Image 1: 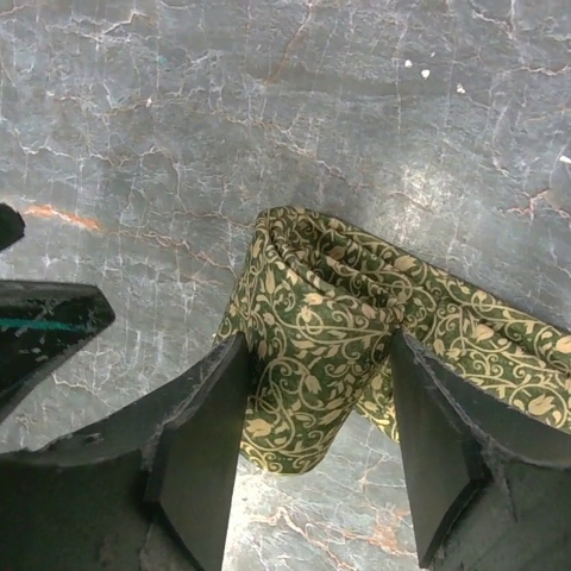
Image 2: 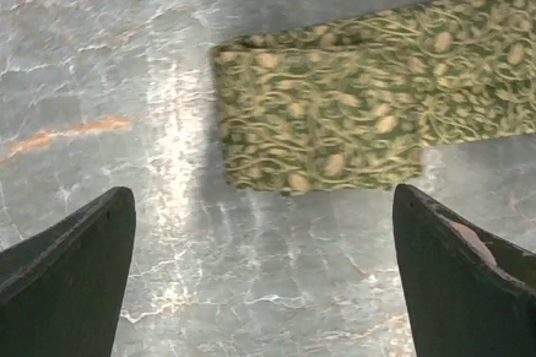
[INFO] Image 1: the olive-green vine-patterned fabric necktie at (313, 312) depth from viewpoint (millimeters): 136
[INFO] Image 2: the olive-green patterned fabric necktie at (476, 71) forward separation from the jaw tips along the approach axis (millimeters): 65
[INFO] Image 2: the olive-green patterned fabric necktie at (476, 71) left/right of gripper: right
